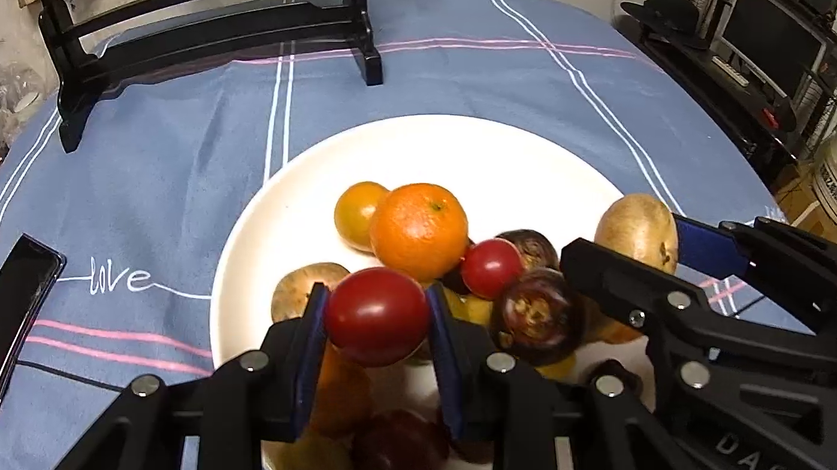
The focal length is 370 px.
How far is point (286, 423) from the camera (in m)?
0.064
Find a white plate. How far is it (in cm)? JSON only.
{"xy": [510, 179], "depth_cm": 23.9}
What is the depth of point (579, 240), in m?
0.107
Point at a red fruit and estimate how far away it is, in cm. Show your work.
Position in the image: (377, 311)
Edge pixels: (329, 336), (425, 296)
Size in the image = sqrt((425 - 329)**2 + (336 - 296)**2) = 104 px
Actual size ~ 3.0 cm
Distance from the camera = focal length * actual size / size in the image = 370 * 3.0 / 104 = 10.7 cm
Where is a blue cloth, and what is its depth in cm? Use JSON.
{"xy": [141, 211], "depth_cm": 22.8}
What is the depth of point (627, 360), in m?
0.155
